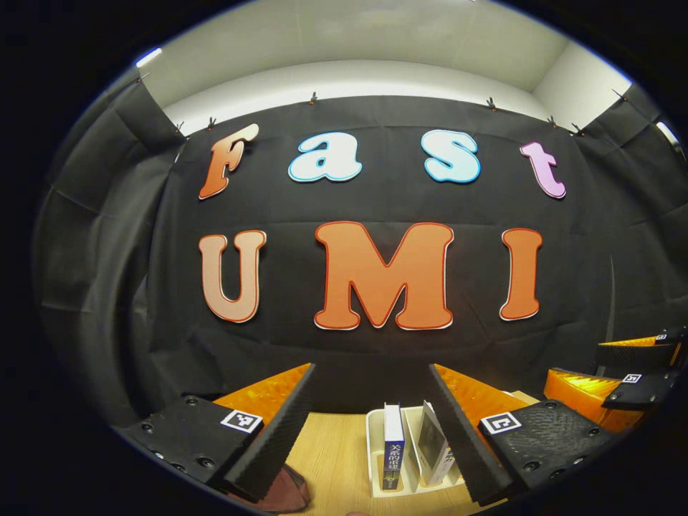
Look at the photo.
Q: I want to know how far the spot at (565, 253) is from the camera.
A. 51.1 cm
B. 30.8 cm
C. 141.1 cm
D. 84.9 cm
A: A.
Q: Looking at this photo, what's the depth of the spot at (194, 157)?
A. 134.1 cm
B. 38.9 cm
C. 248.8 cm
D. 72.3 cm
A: D.
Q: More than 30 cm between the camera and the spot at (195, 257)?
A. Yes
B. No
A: A.
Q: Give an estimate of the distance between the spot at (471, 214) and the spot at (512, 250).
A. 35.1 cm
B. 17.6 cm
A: B.
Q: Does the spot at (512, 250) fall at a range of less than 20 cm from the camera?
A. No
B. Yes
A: A.
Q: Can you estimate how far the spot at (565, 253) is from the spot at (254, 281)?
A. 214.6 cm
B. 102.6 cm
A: B.
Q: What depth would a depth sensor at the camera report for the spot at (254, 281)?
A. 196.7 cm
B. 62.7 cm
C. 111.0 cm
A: B.
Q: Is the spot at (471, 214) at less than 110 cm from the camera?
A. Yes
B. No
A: A.
